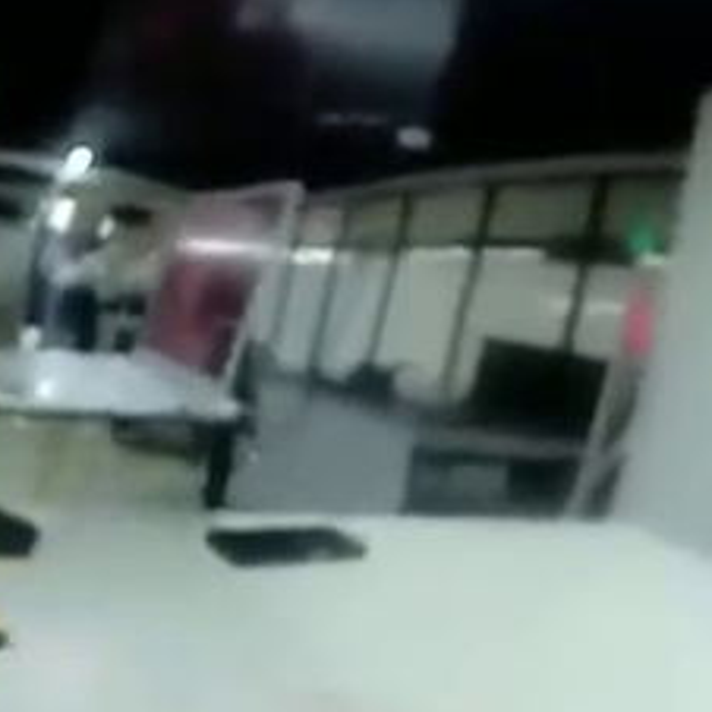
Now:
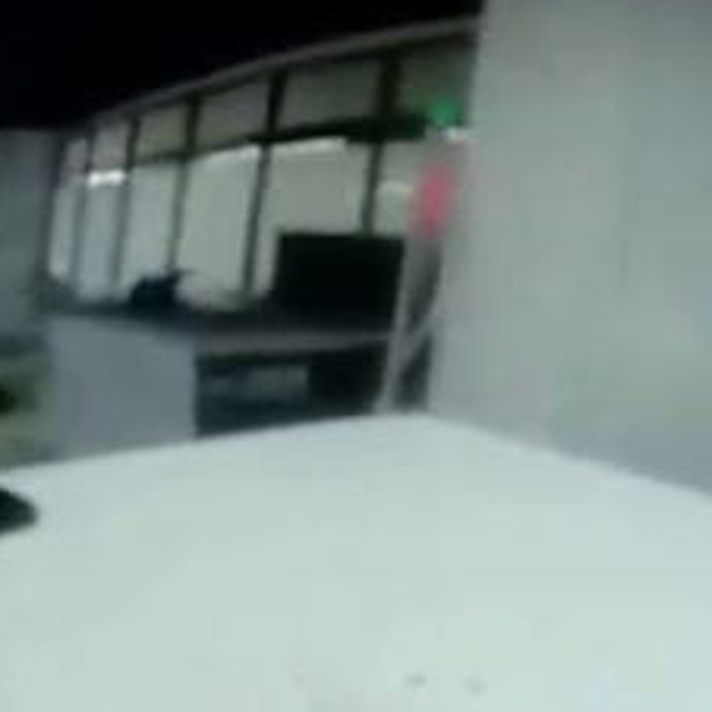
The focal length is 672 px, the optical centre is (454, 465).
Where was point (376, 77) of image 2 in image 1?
[587, 200]
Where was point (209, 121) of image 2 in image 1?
[422, 219]
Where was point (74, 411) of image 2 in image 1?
[283, 474]
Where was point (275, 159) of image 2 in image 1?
[483, 265]
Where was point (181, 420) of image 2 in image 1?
[391, 501]
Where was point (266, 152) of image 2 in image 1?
[475, 258]
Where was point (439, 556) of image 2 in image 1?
[660, 626]
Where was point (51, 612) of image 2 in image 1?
[405, 616]
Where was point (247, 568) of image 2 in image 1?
[532, 612]
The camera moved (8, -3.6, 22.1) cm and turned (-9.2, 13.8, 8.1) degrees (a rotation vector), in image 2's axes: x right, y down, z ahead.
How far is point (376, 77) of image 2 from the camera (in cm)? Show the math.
Match in image 1: (587, 200)
Lens distortion: too large to triangulate
Depth ≈ 350.7 cm
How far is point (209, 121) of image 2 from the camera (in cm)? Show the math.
Match in image 1: (422, 219)
Lens distortion: too large to triangulate
Depth ≈ 410.3 cm
